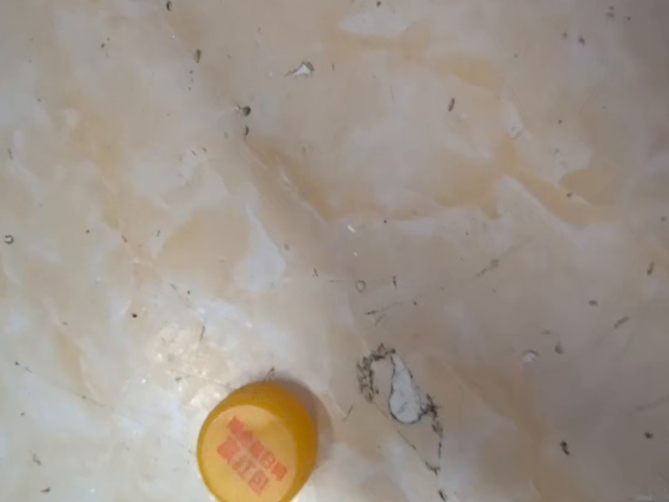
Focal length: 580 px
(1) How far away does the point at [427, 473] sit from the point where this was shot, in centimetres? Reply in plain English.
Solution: The distance between the lens and the point at [427, 473] is 15 cm.
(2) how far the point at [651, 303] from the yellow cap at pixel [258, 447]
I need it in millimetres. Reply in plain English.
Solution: The distance separating the point at [651, 303] and the yellow cap at pixel [258, 447] is roughly 101 mm.
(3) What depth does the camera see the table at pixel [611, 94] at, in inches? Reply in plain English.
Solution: The camera sees the table at pixel [611, 94] at a depth of 6 in.
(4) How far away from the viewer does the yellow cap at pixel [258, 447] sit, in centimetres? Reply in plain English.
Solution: Relative to the camera, the yellow cap at pixel [258, 447] sits at a depth of 14 cm.
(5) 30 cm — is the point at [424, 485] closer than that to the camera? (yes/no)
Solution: Yes.
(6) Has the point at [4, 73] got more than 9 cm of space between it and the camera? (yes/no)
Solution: Yes.
